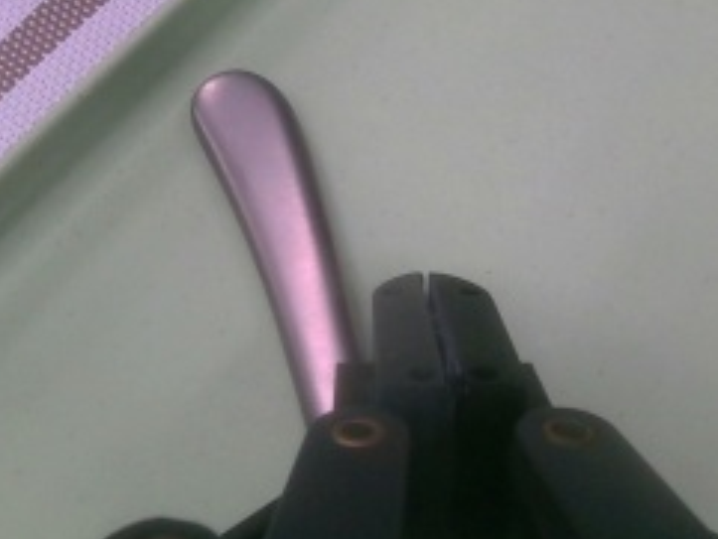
- The surface at (627, 102) and the metal utensil handle at (272, 215): distance?
A) 4.1 centimetres B) 7.4 centimetres
- B
- Estimate the camera's range to the surface at (558, 168).
A) 12.5 centimetres B) 8.6 centimetres
- A
- What's the distance from my viewpoint to the metal utensil handle at (272, 215)?
A) 12.0 centimetres B) 19.3 centimetres
- A
- distance camera the surface at (421, 111)
A) 12.9 centimetres B) 44.2 centimetres C) 23.9 centimetres
- A
- Can you tell how far the surface at (478, 81) is from the camera?
A) 13.1 centimetres B) 35.1 centimetres C) 21.4 centimetres
- A
